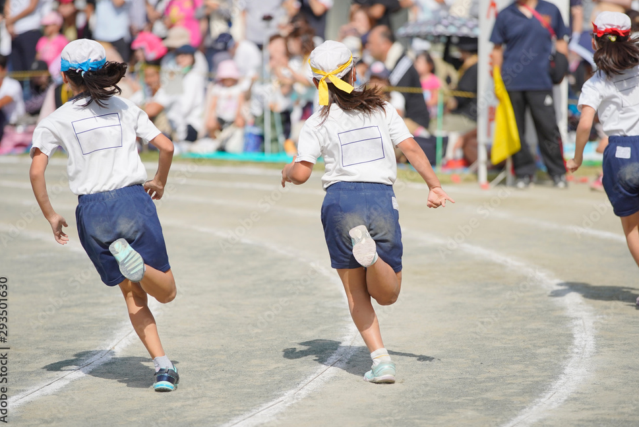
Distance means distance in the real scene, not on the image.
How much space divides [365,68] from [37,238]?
6916mm

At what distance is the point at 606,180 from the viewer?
6805 mm

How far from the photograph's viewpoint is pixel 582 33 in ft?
50.1

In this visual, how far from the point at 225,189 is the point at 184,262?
4813 millimetres

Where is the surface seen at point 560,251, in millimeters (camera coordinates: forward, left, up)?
(9060, -2444, -382)

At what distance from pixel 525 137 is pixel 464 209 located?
2330 millimetres

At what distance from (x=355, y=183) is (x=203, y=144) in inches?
480

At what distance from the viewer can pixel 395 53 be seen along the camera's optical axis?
1491cm

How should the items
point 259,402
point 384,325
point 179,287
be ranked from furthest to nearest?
1. point 179,287
2. point 384,325
3. point 259,402

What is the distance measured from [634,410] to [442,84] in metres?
11.9

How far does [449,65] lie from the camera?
17378 mm

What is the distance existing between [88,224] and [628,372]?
10.8ft

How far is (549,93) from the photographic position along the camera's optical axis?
12.5m

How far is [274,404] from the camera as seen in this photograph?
16.1 ft

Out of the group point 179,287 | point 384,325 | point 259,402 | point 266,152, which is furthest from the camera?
point 266,152

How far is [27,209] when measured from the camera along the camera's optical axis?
1259 centimetres

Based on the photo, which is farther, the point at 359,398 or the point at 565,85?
the point at 565,85

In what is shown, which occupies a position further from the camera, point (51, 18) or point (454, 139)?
point (51, 18)

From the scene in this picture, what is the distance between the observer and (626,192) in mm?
6692

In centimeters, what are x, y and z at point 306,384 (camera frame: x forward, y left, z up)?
(528, 7, -101)

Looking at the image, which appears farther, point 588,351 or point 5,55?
point 5,55

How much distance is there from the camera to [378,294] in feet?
17.2

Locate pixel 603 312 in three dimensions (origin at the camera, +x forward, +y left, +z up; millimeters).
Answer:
(6778, -2159, -751)
